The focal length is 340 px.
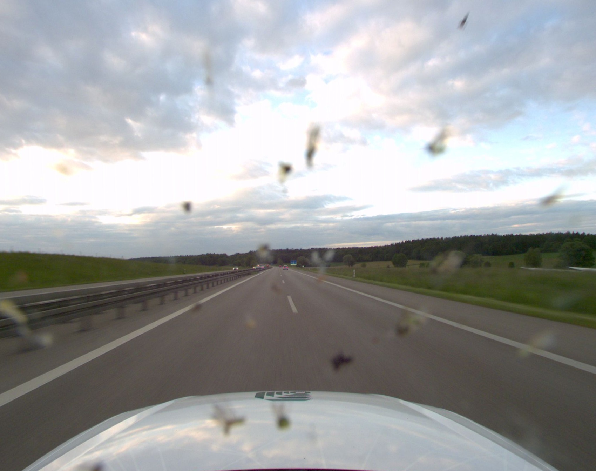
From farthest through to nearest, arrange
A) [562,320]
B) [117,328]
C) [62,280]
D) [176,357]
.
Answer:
[62,280] > [562,320] > [117,328] > [176,357]

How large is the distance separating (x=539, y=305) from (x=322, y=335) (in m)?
10.0

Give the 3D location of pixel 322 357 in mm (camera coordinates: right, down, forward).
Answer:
(372, 1948, 5389)

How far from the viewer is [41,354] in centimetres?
567

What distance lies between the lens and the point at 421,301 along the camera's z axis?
45.6 feet

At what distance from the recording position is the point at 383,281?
27.8 m

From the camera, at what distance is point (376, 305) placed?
41.0ft

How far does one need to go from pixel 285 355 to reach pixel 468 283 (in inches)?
611

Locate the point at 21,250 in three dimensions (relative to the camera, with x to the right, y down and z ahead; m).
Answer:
(-37.02, 2.02, 43.28)

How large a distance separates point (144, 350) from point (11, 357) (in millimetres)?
2390

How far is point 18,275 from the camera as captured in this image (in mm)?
31186

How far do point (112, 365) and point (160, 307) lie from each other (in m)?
7.93

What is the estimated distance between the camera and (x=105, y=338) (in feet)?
22.7

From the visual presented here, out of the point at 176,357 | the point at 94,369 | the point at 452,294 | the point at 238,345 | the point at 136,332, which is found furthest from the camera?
the point at 452,294

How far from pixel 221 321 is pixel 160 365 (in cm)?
404

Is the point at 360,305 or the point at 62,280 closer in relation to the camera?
the point at 360,305

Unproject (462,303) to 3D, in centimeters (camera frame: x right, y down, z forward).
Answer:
(625, 260, 1326)

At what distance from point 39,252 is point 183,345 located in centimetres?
5375

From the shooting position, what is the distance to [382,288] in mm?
21212

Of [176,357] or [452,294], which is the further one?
[452,294]

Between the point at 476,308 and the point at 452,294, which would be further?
the point at 452,294

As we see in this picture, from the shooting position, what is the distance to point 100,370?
15.1ft

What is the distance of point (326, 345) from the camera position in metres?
6.18
